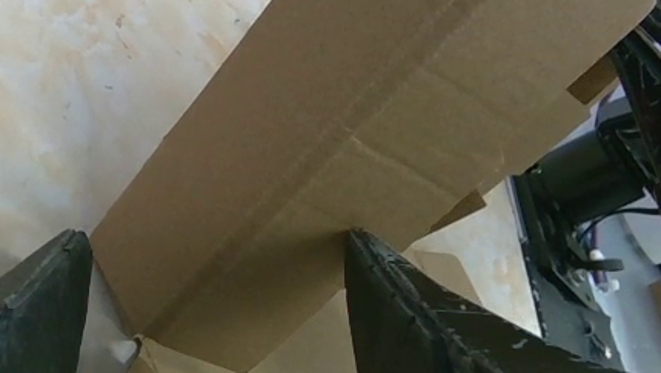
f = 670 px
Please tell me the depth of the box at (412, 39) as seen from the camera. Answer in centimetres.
12.7 cm
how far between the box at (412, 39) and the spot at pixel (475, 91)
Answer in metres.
0.019 m
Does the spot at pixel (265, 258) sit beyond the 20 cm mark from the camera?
no
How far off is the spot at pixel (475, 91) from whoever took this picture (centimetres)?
13.7 cm
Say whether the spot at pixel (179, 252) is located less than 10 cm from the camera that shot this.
no
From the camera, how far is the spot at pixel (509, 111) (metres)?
0.144 m
